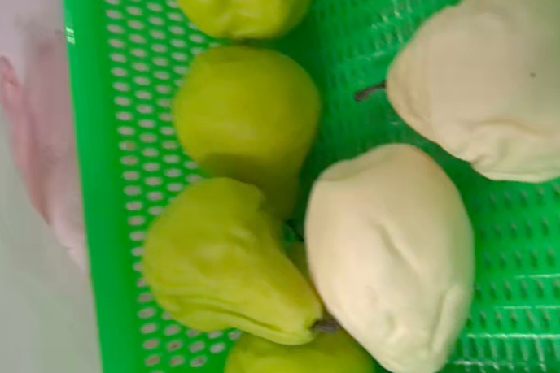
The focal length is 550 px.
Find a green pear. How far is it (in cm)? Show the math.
Pixel: (223, 278)
Edge pixels: (183, 191), (253, 333)
Size in the image = √((253 − 183)² + (333 − 191)²) = 158 px
Real size ≈ 6.5 cm
Distance from the camera = focal length × real size ÷ size in the image = 550 × 6.5 ÷ 158 = 22.6 cm
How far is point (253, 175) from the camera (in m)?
0.26
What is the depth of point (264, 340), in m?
0.24
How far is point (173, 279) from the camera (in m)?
0.23
